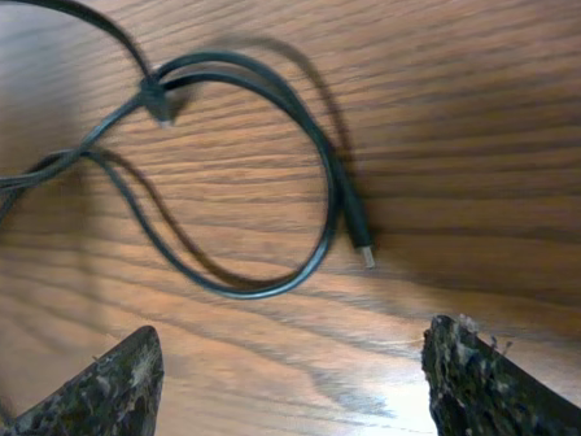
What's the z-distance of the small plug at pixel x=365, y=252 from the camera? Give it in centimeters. 14.9 cm
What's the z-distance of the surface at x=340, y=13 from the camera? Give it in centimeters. 16.3 cm
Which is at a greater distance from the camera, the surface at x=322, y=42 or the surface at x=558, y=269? the surface at x=322, y=42
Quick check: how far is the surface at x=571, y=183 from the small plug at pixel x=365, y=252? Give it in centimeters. 6.5 cm
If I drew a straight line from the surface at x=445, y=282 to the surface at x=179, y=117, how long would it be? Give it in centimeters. 14.1 cm
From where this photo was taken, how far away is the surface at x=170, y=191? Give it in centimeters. 20.0 cm
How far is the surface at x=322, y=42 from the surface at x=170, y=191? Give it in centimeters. 9.7 cm
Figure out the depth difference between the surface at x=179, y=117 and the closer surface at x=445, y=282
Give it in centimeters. 6.6 cm
